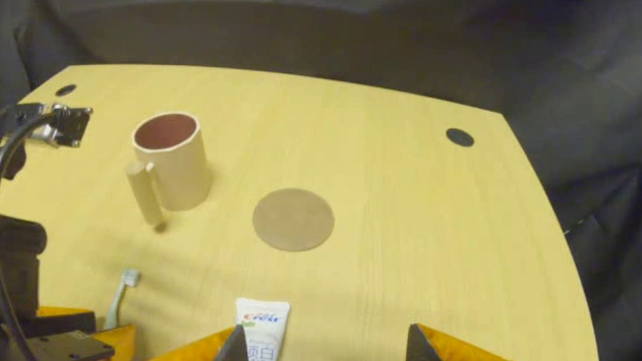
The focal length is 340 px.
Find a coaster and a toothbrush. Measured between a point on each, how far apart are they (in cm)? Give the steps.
Coaster: at (291, 220), depth: about 37.8 cm
Toothbrush: at (124, 292), depth: about 28.7 cm
Offset across the image: about 18.6 cm
Depth offset = 37.8 - 28.7 = 9.1 cm
Total distance = sqrt(offset across the image^2 + depth offset^2) = sqrt(18.6^2 + 9.1^2) = 20.7 cm
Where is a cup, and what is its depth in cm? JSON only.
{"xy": [172, 160], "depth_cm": 30.4}
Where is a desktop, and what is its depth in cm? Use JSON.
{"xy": [454, 269], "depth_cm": 34.8}
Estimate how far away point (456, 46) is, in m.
0.546
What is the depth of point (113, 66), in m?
0.646
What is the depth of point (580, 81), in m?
0.527
